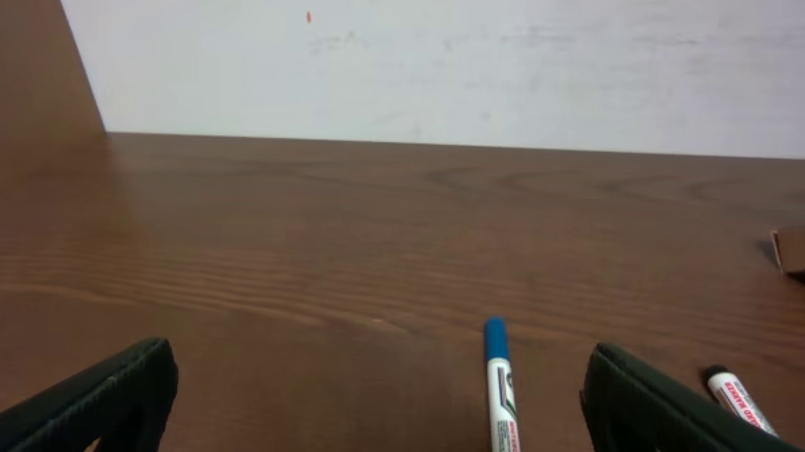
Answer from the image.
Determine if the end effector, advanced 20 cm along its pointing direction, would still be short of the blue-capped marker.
Nope.
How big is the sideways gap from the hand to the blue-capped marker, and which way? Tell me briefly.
Just about 7.3 cm to the right.
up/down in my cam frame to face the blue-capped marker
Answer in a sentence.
The answer is down.
